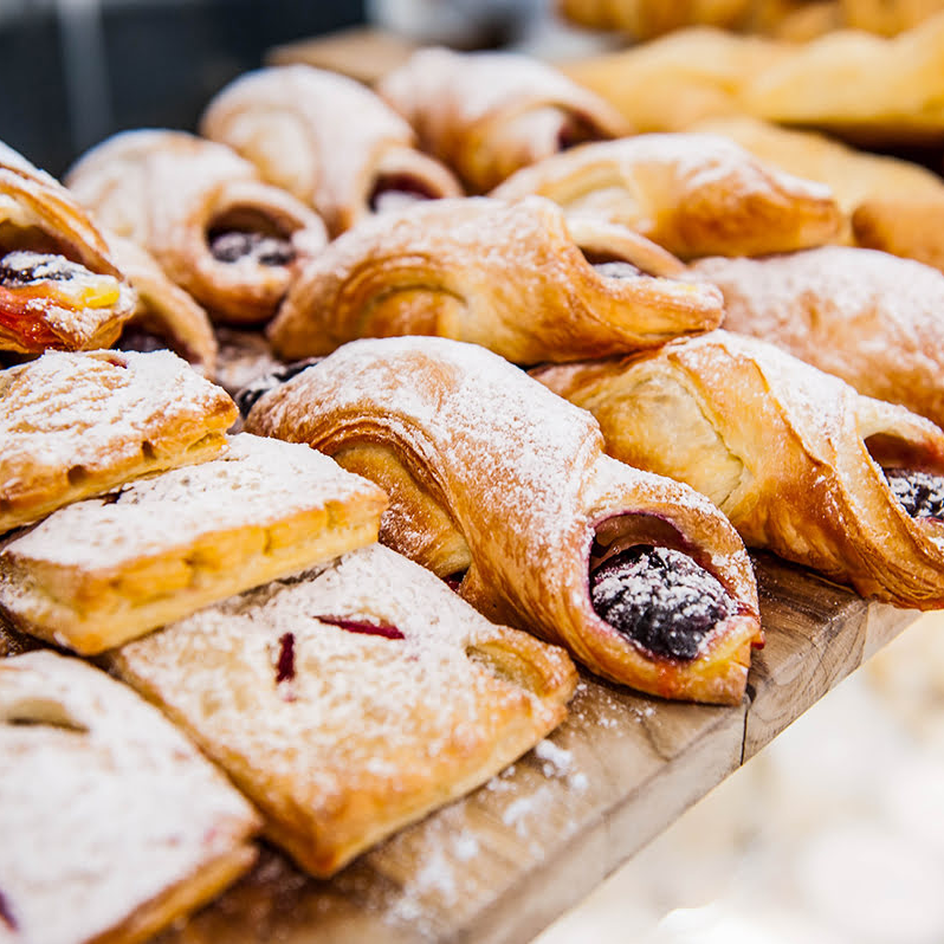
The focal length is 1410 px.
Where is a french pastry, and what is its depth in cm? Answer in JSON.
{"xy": [531, 512], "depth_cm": 31.3}
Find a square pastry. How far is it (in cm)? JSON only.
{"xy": [350, 698], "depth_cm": 28.1}
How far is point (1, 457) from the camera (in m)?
0.300
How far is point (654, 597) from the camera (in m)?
0.310
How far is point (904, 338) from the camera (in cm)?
39.5
